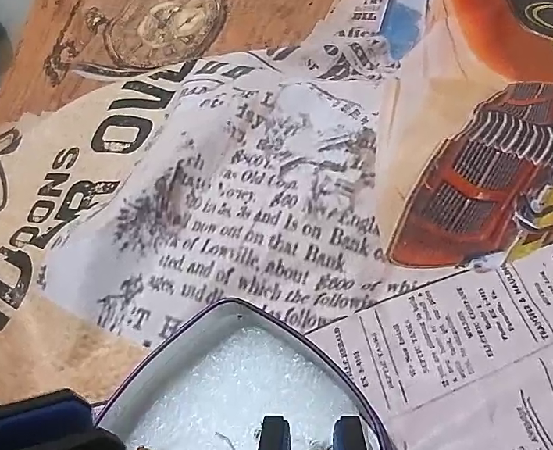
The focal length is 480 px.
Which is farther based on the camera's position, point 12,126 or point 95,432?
point 12,126

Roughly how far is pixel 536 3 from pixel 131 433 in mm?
532

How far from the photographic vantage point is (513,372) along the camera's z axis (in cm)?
14.6

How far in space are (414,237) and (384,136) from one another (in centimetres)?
5.8

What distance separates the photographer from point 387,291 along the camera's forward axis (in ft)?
0.612

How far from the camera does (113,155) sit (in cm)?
26.8

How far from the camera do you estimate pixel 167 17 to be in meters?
0.474

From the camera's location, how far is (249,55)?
0.327m

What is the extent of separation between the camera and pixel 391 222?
21.1 cm

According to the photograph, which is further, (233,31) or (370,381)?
(233,31)

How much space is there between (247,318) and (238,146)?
111 mm

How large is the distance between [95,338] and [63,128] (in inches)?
6.44

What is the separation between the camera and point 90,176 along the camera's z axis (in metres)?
0.266

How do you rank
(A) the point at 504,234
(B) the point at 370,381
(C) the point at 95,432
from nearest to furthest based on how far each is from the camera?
1. (C) the point at 95,432
2. (B) the point at 370,381
3. (A) the point at 504,234

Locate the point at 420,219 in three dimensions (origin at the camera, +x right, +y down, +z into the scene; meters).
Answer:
(0.064, -0.004, 0.211)

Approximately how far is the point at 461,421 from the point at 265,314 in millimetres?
75

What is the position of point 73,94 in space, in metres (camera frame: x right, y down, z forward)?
(-0.195, -0.132, 0.429)

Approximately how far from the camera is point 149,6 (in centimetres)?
48.3

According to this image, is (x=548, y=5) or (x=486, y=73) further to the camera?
(x=548, y=5)

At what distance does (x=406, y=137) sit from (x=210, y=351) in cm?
14.4

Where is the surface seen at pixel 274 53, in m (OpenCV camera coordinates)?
(-0.003, -0.128, 0.343)

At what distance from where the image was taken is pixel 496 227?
0.208 m

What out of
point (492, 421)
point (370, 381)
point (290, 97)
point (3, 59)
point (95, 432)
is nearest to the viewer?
point (95, 432)
